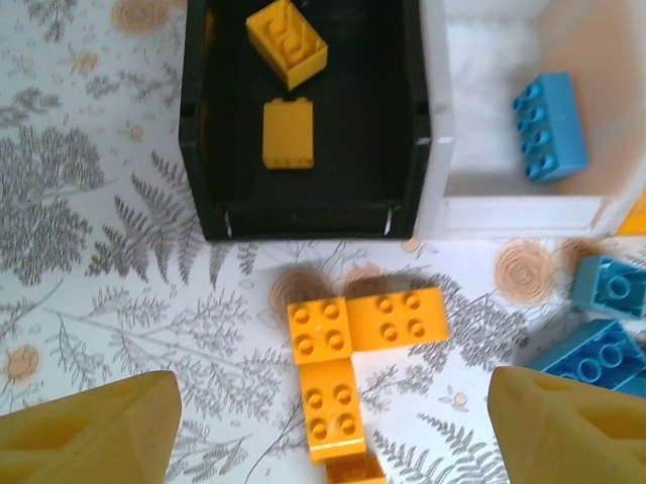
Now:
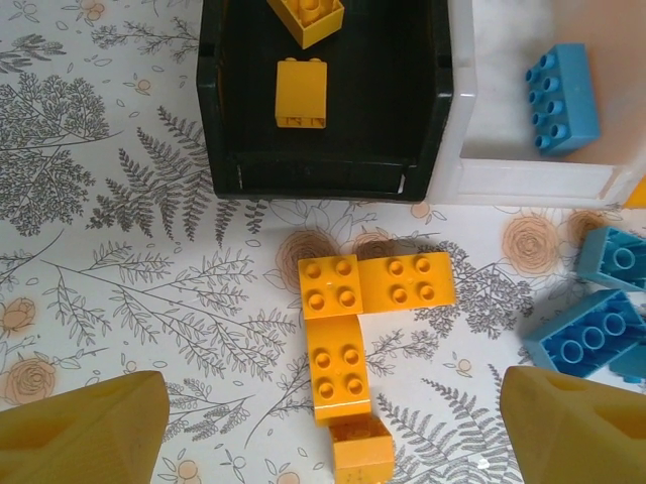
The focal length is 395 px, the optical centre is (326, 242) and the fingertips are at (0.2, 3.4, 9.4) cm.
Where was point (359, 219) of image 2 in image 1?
[350, 255]
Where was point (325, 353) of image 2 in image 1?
[318, 394]
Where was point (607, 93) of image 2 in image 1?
[593, 122]
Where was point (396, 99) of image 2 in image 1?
[382, 134]
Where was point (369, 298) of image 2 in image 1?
[360, 338]
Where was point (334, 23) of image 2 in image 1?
[318, 63]
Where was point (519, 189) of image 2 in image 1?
[507, 223]
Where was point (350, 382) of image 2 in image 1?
[344, 423]
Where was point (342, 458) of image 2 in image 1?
out of view
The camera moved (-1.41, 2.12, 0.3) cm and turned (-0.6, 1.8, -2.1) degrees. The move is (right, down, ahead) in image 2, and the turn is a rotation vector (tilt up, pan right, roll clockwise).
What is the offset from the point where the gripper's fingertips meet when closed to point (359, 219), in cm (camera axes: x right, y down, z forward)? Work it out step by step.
Match in image 1: (350, 255)
Lens distortion: small
With the camera's turn undone = (350, 255) rotated by (0.6, -1.8, 2.1) degrees = (337, 251)
Disparity in y = 251 - 219 = 32 px
Pixels from centre = 251 - 242 = 9 px
Depth = (focal length * move down - pixels from centre * move ahead) / disparity = (395 * 2.12 - 9 * 0.3) / 32 = (837.4 - 2.7) / 32 = 834.7 / 32 = 26.1 cm
Right of the camera = (x - centre x) * depth / focal length = (359 - 326) * 26.1 / 395 = 2.2 cm
Down from the camera = (y - centre y) * depth / focal length = (219 - 242) * 26.1 / 395 = -1.5 cm
From the fingertips = (right, down, depth) - fingertips = (2.2, -1.5, 26.1) - (0.2, 3.4, 9.4) = (2.0, -4.9, 16.7) cm
Is that point where the fingertips would close? no
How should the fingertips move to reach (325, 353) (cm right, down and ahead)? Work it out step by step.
Match in image 1: (318, 394)
Lens distortion: small
With the camera's turn undone = (318, 394) rotated by (0.6, -1.8, 2.1) degrees = (300, 389)
Disparity in y = 389 - 353 = 36 px
Pixels from centre = 389 - 242 = 147 px
Depth = (focal length * move down - pixels from centre * move ahead) / disparity = (395 * 2.12 - 147 * 0.3) / 36 = (837.4 - 44.1) / 36 = 793.3 / 36 = 22.0 cm
Right of the camera = (x - centre x) * depth / focal length = (325 - 326) * 22.0 / 395 = -0.1 cm
Down from the camera = (y - centre y) * depth / focal length = (353 - 242) * 22.0 / 395 = 6.2 cm
From the fingertips = (right, down, depth) - fingertips = (-0.1, 6.2, 22.0) - (0.2, 3.4, 9.4) = (-0.3, 2.8, 12.6) cm
Is that point where the fingertips would close? no
